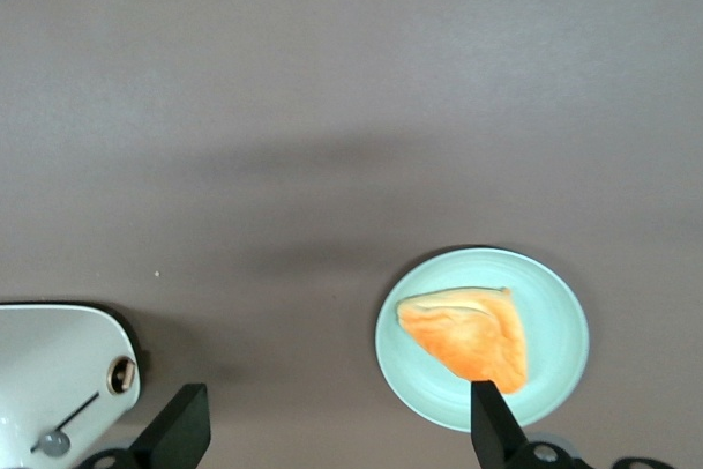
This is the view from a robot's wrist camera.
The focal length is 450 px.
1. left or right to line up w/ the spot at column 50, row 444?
Left, as far as I can tell.
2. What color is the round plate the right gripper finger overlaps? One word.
Turquoise
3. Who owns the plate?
Can't tell from the photo.
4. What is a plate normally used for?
It is used for holding or serving food.
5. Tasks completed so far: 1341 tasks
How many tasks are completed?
1341 tasks
